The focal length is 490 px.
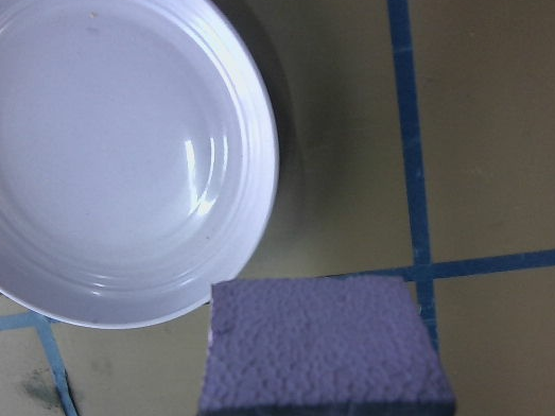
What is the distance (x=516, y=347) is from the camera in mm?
287

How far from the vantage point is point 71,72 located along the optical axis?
25.9 cm

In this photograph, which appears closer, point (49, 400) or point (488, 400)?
point (488, 400)

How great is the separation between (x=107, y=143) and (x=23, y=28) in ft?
0.229

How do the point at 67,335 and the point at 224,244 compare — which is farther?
the point at 67,335

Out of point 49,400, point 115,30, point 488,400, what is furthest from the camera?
point 49,400

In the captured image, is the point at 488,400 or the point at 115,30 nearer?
the point at 115,30

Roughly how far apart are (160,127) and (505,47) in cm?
17.9

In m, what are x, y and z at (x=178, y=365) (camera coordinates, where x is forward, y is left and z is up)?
(0.311, 0.063, -0.101)

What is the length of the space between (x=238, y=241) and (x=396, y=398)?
6.78 inches

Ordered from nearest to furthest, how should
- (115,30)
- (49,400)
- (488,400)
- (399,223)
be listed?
1. (115,30)
2. (399,223)
3. (488,400)
4. (49,400)

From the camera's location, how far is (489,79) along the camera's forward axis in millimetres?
245

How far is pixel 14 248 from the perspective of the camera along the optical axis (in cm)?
28.3

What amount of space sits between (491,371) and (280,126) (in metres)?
0.193

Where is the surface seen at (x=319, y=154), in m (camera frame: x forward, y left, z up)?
(0.263, -0.023, 0.029)

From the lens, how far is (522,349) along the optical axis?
0.940 feet

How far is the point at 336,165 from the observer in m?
0.264

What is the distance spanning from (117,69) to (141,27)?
26 mm

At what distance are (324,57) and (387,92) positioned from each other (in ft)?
0.121

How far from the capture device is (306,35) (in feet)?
0.809

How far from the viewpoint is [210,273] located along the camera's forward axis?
276mm

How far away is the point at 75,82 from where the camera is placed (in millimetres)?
260

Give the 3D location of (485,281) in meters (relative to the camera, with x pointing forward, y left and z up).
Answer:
(0.276, -0.117, -0.042)
